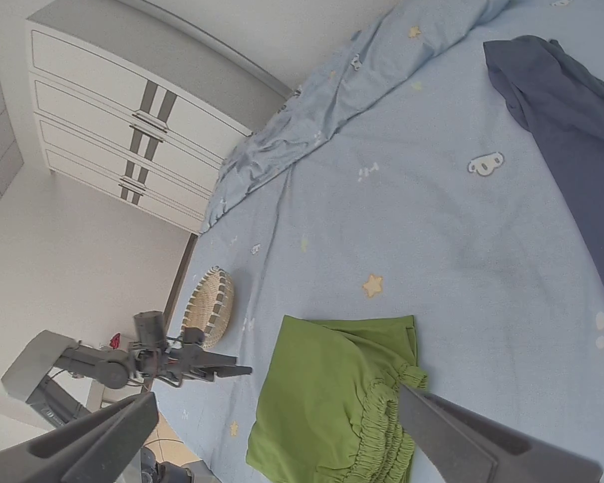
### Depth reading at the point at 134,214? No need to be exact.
~322 cm

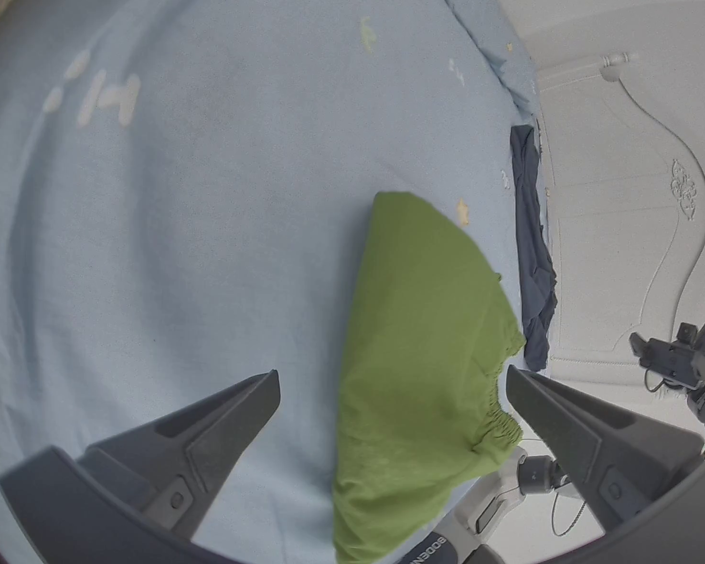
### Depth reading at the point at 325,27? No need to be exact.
~14 cm

